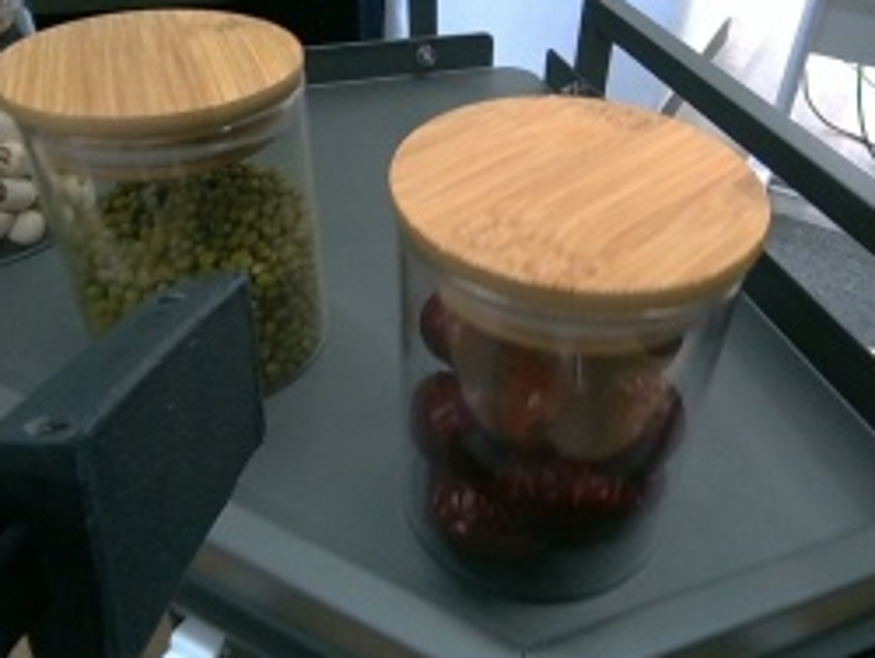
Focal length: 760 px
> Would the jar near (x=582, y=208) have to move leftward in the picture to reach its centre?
yes
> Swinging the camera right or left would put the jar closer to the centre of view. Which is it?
right
